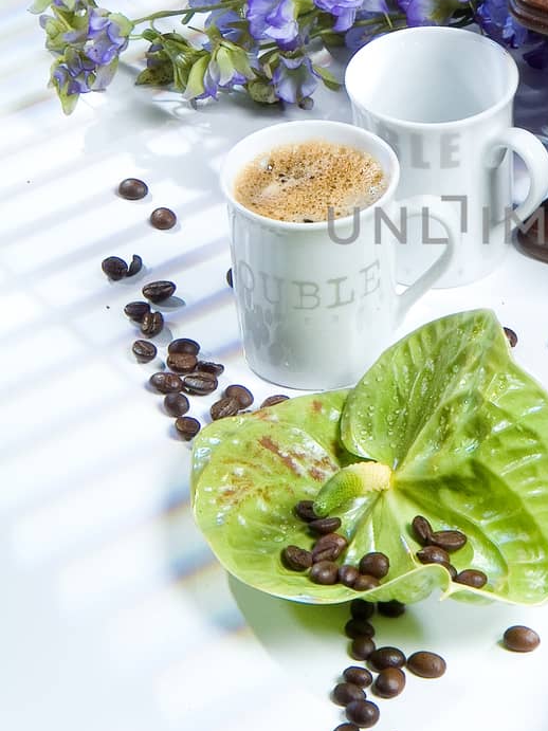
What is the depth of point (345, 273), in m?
1.261
